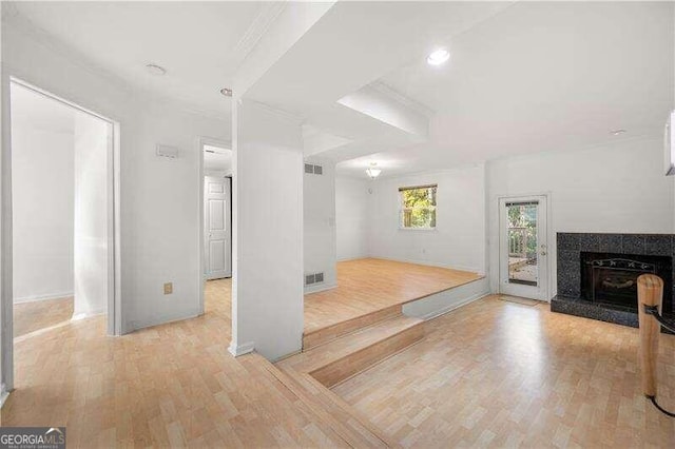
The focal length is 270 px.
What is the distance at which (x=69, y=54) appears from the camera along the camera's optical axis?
214 centimetres

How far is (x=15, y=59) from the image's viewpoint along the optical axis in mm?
1841

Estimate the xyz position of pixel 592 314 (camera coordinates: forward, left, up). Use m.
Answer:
(4.09, -3.91, -1.39)

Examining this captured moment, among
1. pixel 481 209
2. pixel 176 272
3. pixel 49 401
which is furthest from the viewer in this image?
pixel 481 209

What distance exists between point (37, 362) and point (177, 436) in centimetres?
174

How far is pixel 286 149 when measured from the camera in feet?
8.62

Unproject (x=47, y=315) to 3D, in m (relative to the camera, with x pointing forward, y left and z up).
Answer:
(3.32, 3.61, -1.14)

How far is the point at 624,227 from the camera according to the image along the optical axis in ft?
13.7

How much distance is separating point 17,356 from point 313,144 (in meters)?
4.01

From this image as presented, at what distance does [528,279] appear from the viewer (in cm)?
521

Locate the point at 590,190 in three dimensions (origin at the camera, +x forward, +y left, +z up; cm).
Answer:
(448, -425, 58)

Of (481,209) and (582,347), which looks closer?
(582,347)

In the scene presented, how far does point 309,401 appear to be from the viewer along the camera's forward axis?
1855 millimetres

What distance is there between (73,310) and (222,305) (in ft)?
6.12

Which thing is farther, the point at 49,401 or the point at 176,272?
the point at 176,272

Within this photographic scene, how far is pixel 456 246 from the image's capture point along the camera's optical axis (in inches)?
254

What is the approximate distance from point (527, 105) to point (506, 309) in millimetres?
3364

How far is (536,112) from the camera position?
10.4 feet

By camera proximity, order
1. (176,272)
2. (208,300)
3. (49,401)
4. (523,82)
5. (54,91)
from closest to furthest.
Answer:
(49,401), (54,91), (523,82), (176,272), (208,300)

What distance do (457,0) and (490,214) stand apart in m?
5.29

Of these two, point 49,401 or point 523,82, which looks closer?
point 49,401

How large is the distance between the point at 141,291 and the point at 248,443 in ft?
7.25

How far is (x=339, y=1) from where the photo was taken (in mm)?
1281
